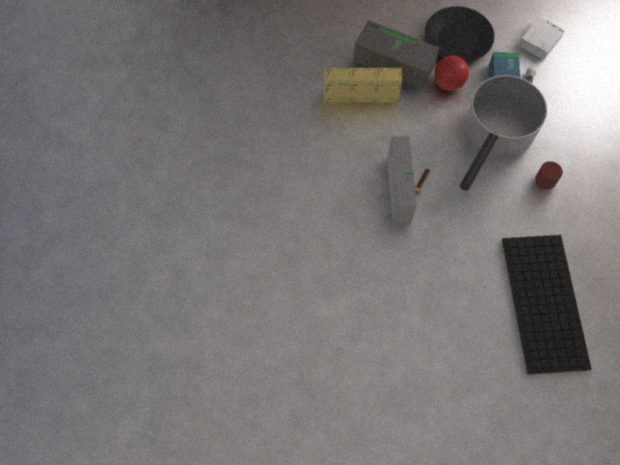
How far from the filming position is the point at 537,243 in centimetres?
158.0

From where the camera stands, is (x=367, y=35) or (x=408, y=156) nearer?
(x=408, y=156)

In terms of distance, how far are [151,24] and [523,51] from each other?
0.944 m

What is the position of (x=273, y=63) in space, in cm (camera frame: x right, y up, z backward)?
(-9.0, 42.0, -179.8)

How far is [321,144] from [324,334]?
0.461 meters

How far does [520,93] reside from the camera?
5.587 ft

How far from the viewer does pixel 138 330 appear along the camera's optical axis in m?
1.517

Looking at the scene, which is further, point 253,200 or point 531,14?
point 531,14

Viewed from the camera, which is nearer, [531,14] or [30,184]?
[30,184]

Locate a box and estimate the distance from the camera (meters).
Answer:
[542,38], 1.793 meters

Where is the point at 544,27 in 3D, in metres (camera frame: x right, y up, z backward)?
(0.587, 0.512, -1.807)

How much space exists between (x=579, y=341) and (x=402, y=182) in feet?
1.612

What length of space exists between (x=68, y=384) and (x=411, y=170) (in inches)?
33.17

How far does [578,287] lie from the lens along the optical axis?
155.7 cm

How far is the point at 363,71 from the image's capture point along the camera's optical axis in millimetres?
1682

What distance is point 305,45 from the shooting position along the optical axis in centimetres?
182.1

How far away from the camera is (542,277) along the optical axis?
1548mm

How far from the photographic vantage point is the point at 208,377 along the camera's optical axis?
147.6 centimetres
